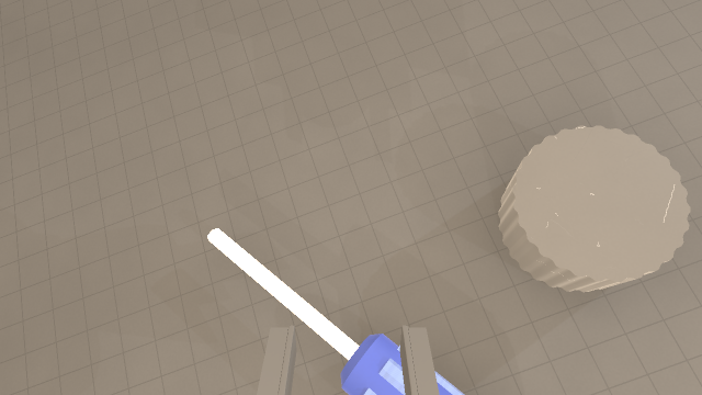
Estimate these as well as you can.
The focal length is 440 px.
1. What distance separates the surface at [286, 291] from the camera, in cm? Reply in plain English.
From the lens, the surface at [286, 291] is about 15.6 centimetres away.
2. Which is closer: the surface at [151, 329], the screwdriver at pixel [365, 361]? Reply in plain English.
Checking the surface at [151, 329] against the screwdriver at pixel [365, 361], the one with less depth is the screwdriver at pixel [365, 361].
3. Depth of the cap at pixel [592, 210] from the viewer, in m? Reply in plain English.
Relative to the camera, the cap at pixel [592, 210] sits at a depth of 0.137 metres.
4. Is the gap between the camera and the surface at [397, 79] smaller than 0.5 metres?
Yes.
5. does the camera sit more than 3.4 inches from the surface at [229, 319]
Yes.
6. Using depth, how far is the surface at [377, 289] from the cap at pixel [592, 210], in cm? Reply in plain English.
The surface at [377, 289] and the cap at pixel [592, 210] are 7.8 centimetres apart.
